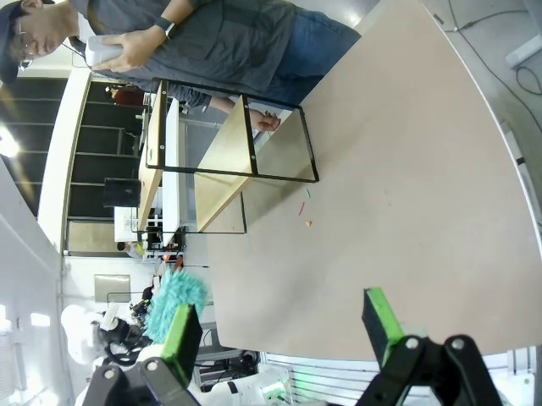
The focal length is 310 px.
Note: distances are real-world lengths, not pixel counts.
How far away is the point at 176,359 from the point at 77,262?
15.603ft

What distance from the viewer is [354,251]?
1.949 feet

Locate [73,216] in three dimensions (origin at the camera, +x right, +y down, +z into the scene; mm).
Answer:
(-2858, 53, 3971)

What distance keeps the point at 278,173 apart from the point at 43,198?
4351 mm

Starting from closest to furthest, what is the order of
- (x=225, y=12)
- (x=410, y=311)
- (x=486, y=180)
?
(x=486, y=180)
(x=410, y=311)
(x=225, y=12)

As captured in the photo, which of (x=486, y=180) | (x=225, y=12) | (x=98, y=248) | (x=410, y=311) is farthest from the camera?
(x=98, y=248)

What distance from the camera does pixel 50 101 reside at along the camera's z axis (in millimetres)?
3813

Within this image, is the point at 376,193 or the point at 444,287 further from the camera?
the point at 376,193

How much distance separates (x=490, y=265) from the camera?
31.2 centimetres

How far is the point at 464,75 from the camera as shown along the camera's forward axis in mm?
339

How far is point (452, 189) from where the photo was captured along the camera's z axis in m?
0.377

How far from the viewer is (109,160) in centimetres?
428.4

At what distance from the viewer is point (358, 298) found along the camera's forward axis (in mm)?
549

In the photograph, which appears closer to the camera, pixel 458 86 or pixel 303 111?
pixel 458 86

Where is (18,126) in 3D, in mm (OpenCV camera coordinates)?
(-3851, -1340, 3548)

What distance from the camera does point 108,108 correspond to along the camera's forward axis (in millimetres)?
4348

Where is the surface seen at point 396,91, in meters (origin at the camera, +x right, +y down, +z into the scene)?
(0.224, -0.208, 0.471)

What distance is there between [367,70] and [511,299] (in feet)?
1.540

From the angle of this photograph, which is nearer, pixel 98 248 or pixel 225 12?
pixel 225 12

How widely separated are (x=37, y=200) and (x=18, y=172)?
1.884 ft

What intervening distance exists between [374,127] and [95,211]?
4.533 metres

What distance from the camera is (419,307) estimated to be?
425 millimetres

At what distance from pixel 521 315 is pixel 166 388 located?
381 millimetres
